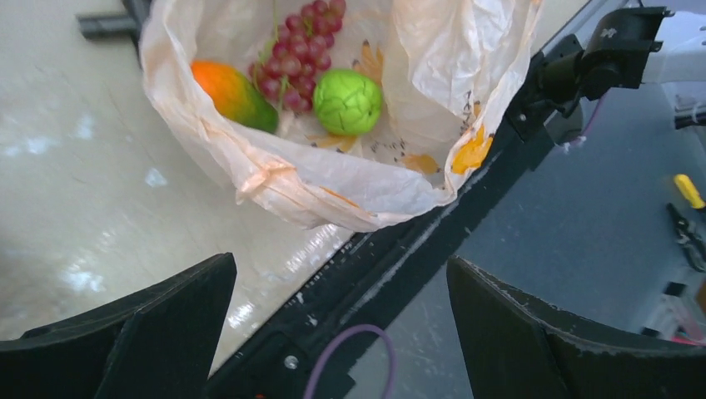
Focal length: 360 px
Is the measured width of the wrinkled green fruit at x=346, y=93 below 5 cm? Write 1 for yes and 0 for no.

0

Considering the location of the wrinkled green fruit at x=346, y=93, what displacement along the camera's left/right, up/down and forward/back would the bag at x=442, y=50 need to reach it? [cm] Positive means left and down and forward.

8.1, 2.3, 4.5

